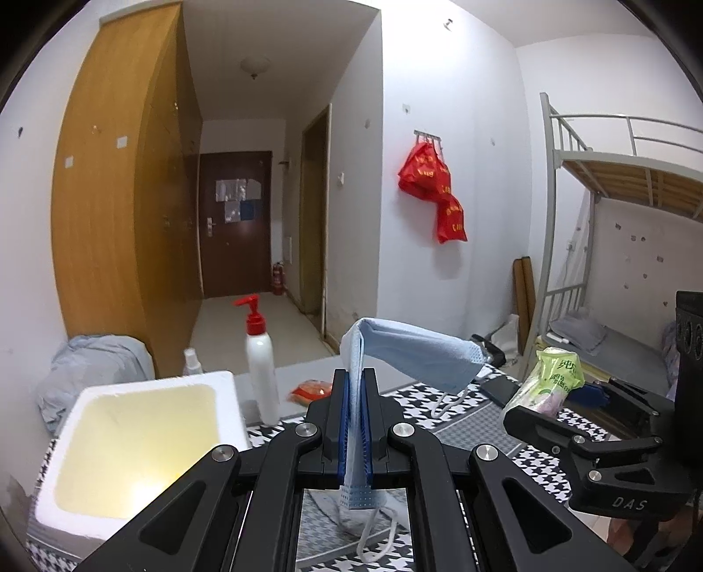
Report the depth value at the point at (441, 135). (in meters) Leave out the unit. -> 1.365
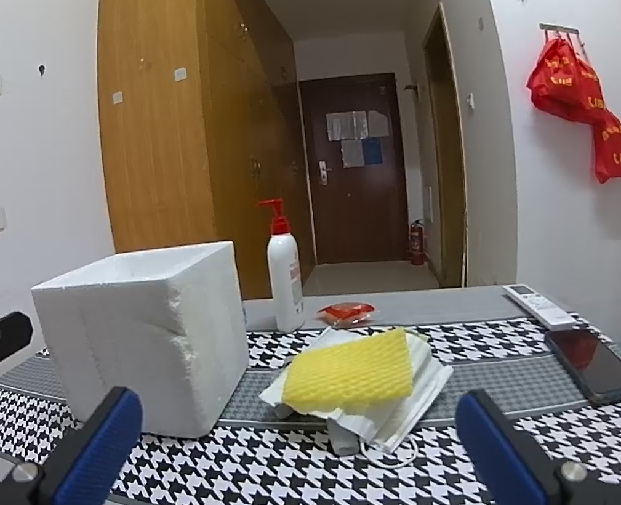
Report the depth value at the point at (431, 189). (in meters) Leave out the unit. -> 3.292
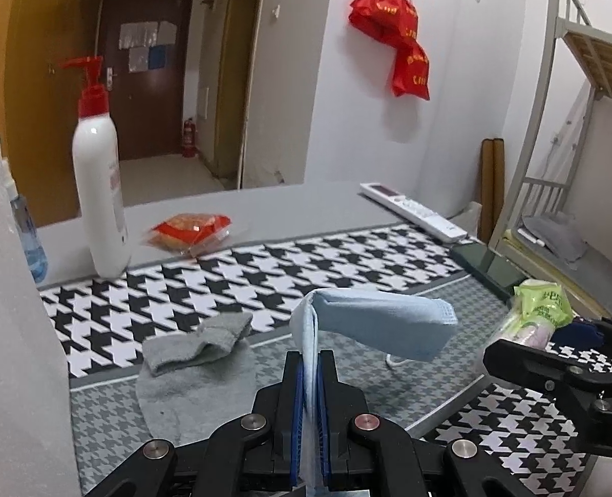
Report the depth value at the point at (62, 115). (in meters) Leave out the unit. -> 1.498
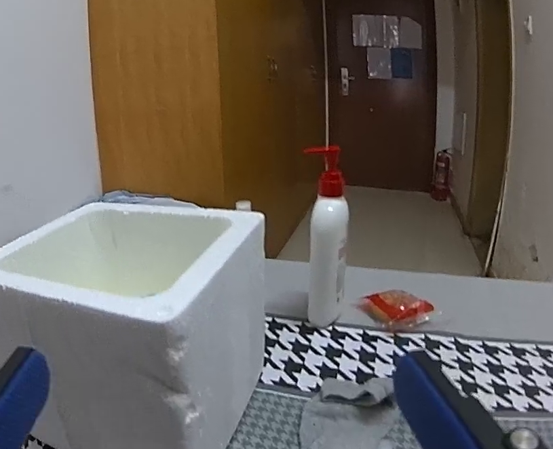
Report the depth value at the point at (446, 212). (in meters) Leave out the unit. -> 3.292
